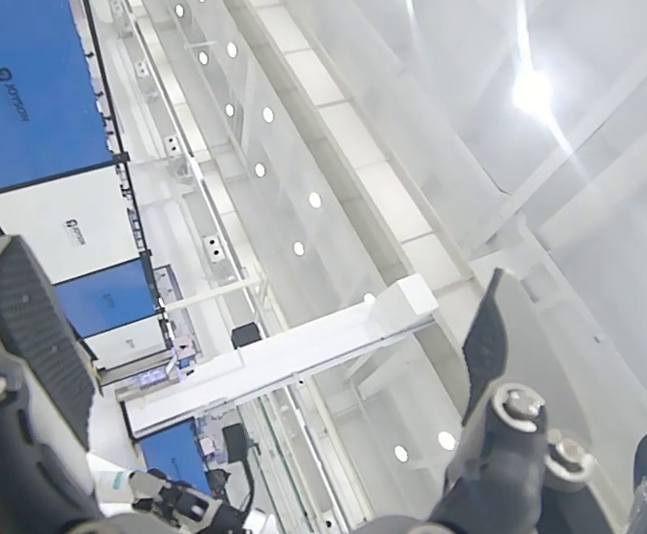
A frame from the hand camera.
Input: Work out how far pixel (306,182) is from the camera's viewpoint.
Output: About 6.96 meters from the camera.
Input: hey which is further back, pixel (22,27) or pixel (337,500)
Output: Pixel (337,500) is farther.
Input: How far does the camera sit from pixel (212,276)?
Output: 7.28 meters.
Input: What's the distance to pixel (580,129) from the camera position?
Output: About 4.36 meters from the camera.
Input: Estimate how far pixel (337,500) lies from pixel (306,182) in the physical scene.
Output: Approximately 4.66 meters.
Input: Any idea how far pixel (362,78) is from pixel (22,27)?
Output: Approximately 4.68 meters.
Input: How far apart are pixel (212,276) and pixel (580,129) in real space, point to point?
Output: 5.19 meters or so.
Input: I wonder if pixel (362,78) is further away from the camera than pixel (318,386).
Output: No.
